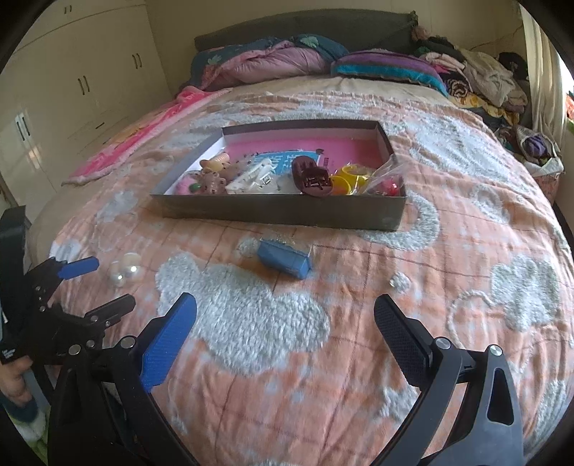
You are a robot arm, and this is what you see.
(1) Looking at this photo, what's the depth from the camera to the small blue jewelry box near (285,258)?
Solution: The distance between the lens and the small blue jewelry box near (285,258) is 17.6 cm.
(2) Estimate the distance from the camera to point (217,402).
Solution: The camera sees point (217,402) at a depth of 12.5 cm.
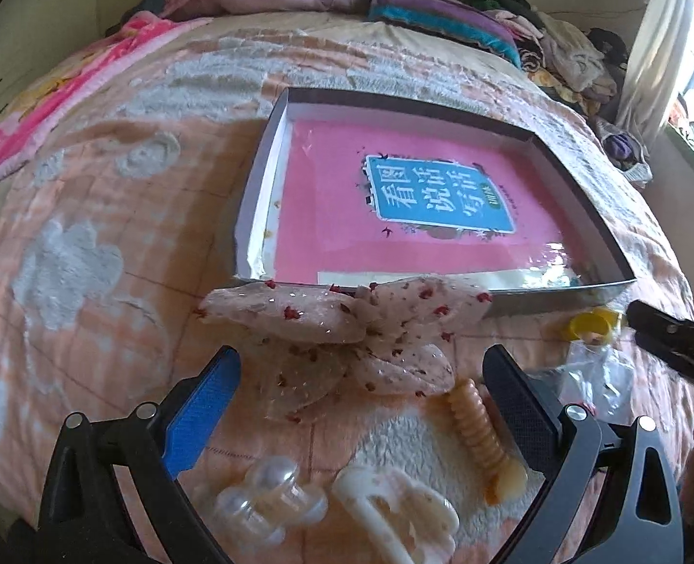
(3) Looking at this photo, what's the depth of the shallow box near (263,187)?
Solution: The distance between the lens and the shallow box near (263,187) is 18.0 cm.
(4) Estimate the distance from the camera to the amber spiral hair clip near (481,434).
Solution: The camera sees the amber spiral hair clip near (481,434) at a depth of 13.0 cm.
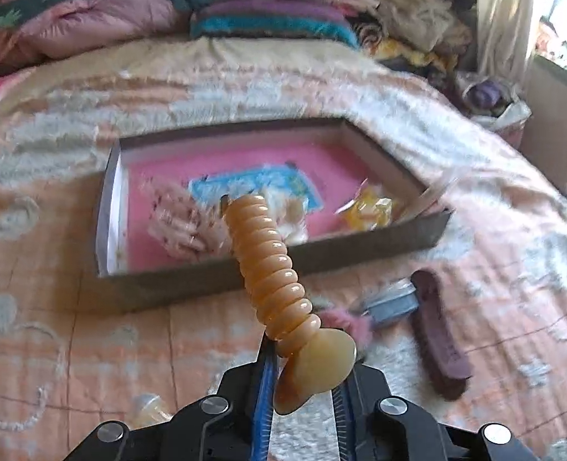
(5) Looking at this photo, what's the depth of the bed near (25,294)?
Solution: The distance between the lens and the bed near (25,294) is 22.3 cm.
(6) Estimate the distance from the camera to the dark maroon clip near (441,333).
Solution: The camera sees the dark maroon clip near (441,333) at a depth of 23.5 cm.
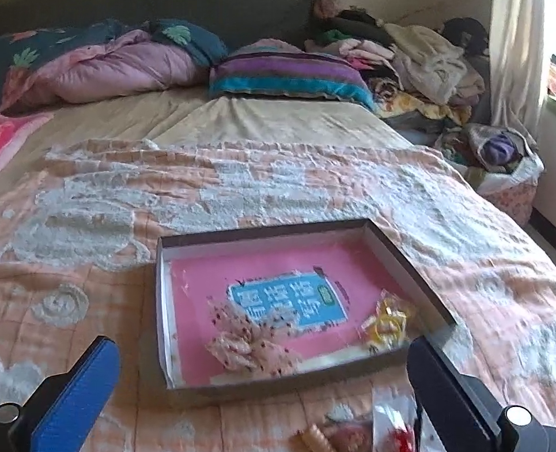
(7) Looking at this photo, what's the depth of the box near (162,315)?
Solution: The distance between the lens and the box near (162,315) is 34.4 cm.
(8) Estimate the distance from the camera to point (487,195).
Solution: The camera sees point (487,195) at a depth of 140.5 cm.
